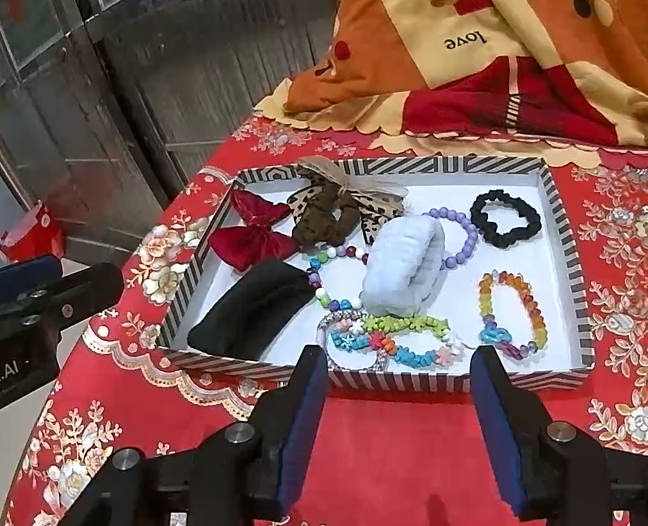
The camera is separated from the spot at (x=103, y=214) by 167.2 cm.
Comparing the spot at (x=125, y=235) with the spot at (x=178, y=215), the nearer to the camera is the spot at (x=178, y=215).
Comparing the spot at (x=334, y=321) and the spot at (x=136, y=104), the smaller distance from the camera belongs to the spot at (x=334, y=321).
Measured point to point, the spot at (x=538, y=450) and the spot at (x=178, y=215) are 47.0 cm apart.
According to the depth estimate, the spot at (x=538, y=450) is 6.8 cm from the camera.
